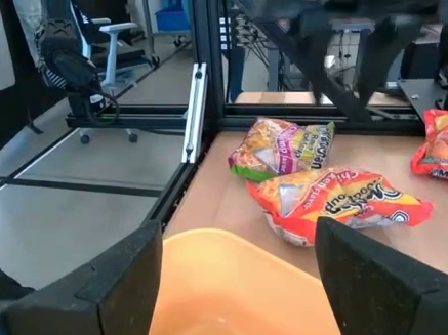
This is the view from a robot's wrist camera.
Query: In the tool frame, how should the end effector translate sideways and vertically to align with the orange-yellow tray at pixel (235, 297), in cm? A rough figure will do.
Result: The gripper should go 1 centimetre to the right and 9 centimetres down.
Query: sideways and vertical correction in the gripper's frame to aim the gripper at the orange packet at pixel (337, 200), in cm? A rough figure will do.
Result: To center the orange packet at pixel (337, 200) on the tool axis, the gripper moves 10 centimetres to the right and 6 centimetres down.
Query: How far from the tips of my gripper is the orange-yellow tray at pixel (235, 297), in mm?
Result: 128 millimetres, roughly.
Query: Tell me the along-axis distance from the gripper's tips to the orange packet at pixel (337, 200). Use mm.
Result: About 170 millimetres along the axis.
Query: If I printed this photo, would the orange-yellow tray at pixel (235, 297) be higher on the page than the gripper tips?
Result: No.
